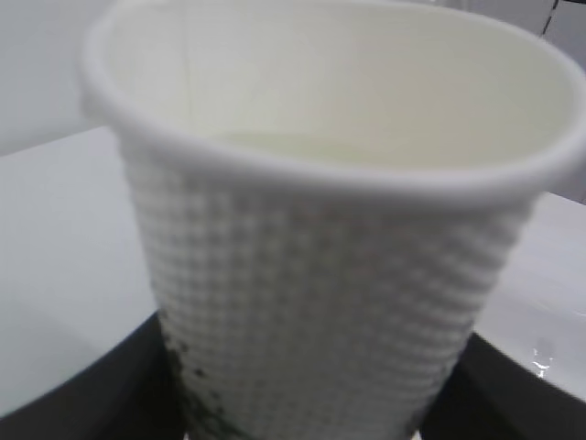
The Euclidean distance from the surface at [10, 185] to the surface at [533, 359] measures 342 mm.
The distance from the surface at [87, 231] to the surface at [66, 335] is 81 mm.
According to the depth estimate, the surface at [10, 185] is 304 mm from the camera.
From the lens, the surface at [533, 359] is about 255 mm away.
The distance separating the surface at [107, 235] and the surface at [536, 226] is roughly 344 mm.
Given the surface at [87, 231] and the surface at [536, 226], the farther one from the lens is the surface at [536, 226].
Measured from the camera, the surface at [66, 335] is 214 mm away.
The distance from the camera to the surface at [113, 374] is 71 mm.
